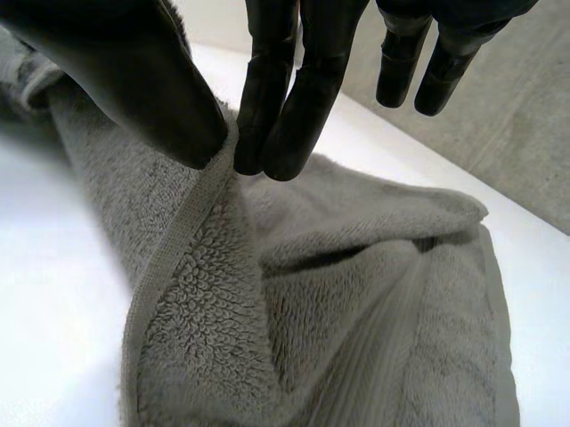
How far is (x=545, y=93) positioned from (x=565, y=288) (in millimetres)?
323

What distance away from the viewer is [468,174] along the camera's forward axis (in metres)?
0.620

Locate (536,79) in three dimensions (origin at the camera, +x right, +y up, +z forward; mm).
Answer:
(395, 204, 540)

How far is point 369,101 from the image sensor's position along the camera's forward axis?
0.782 m

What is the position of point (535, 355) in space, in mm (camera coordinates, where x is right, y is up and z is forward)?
(195, -112, 267)

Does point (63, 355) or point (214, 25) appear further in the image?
point (214, 25)

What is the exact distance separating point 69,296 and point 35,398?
0.184ft

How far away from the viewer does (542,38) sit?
0.528 meters

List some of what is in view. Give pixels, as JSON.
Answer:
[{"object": "hem", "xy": [177, 240]}]

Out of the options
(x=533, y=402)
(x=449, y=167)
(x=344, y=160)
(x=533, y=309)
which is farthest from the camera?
(x=449, y=167)

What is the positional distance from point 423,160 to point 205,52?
0.487 meters

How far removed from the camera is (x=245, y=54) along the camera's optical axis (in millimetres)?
832

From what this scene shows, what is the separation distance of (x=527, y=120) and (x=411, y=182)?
250 mm

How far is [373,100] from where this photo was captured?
773 millimetres

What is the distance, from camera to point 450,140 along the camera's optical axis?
25.69 inches

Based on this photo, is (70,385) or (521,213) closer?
(70,385)

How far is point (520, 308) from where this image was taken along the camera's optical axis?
1.025ft

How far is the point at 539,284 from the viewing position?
14.31 inches
